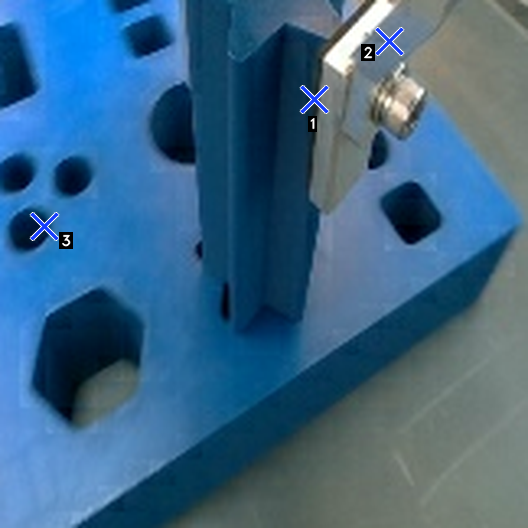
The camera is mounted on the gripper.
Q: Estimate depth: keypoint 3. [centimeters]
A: Approximately 22.4 cm.
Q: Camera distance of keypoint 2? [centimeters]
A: Approximately 10.3 cm.
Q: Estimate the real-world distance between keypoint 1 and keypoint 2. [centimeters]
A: Approximately 2.1 cm.
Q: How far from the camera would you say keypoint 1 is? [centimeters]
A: Approximately 11.9 cm.
